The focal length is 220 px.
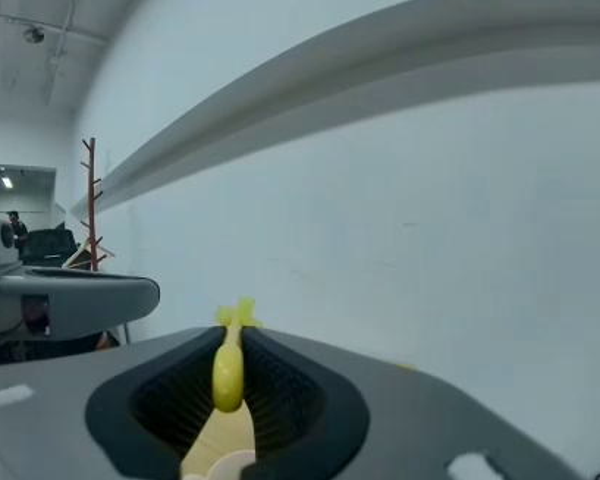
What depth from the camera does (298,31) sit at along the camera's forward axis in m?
0.379

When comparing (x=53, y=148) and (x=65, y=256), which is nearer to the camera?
(x=65, y=256)

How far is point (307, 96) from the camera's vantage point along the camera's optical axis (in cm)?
55.5

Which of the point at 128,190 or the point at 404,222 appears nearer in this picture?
the point at 404,222

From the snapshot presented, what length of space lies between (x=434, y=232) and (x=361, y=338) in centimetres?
30.5

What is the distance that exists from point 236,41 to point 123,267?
1519 mm

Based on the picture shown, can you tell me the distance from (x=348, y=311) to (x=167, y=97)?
917mm

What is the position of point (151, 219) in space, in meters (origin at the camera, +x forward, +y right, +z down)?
(0.973, -0.762, -0.099)

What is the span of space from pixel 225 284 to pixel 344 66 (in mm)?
769

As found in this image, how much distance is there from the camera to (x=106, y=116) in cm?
96.9

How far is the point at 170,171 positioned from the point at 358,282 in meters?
0.892

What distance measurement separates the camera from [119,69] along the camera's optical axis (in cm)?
85.6

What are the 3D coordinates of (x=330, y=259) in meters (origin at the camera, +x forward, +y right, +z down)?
(0.586, 0.079, 0.049)

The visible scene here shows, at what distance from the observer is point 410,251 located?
0.503m

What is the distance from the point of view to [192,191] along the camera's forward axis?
0.801 meters

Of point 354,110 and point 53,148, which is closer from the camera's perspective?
point 354,110

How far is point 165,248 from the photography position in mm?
931

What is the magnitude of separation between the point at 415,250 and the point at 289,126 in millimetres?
451

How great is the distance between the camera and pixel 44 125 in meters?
1.479

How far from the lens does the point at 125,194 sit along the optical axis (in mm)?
1133

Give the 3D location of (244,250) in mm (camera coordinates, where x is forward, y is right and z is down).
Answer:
(709, -179, 35)

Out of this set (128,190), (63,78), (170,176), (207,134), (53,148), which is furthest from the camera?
(53,148)

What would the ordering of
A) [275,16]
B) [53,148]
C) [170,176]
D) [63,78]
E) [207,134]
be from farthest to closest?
[53,148], [63,78], [170,176], [207,134], [275,16]
